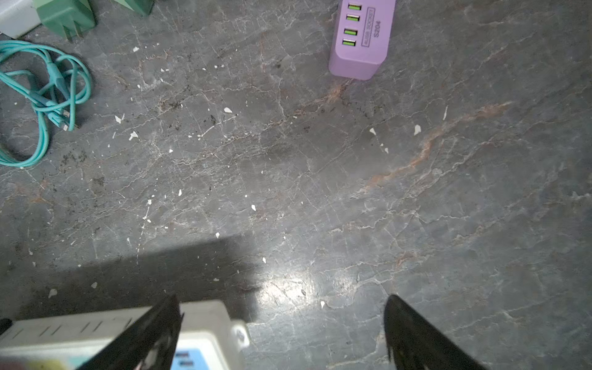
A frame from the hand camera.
Please give distance of the purple USB charger at (360, 42) from the surface at (253, 241). Roughly is fine. -> approx. 0.22 metres
Please give distance of the surface at (74, 169) from the surface at (310, 157). Roughly is fine. -> approx. 0.27 metres
Please give distance of the surface at (153, 226) from the surface at (287, 348). Roughly is fine. -> approx. 0.20 metres
Please give distance of the surface at (314, 78) from the surface at (38, 307). Roughly is fine. -> approx. 0.41 metres
What's the depth to the purple USB charger at (360, 42)? Roughly is fine. -> approx. 0.19 metres
What distance separates the surface at (314, 78) from the camera? Roughly is fine. -> approx. 0.23 metres
Estimate depth: the surface at (310, 157). Roughly is fine. -> approx. 0.23 metres
What distance separates the surface at (287, 348) from the camera? Roughly is fine. -> approx. 0.23 metres
